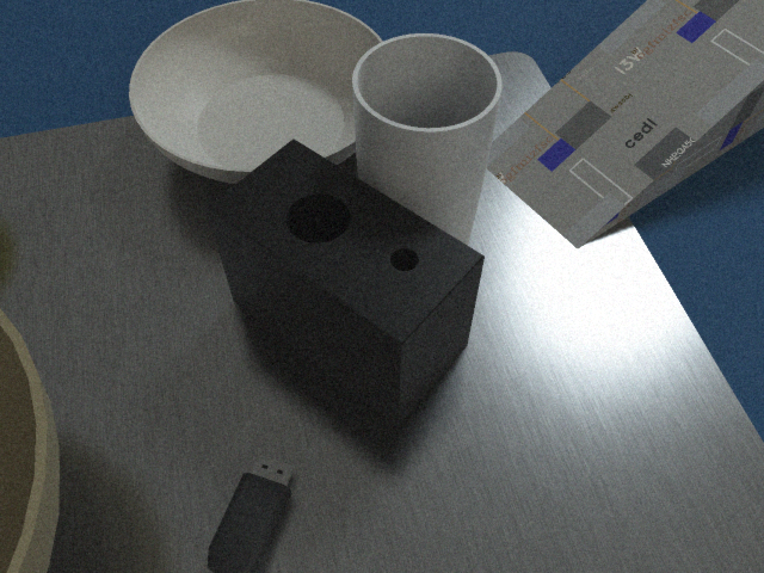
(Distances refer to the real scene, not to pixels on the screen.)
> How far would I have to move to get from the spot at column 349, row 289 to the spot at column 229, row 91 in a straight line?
19.1 centimeters
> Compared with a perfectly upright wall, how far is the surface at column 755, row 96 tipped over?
1 degree
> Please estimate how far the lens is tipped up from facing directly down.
35 degrees
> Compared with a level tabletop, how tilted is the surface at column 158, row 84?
54 degrees
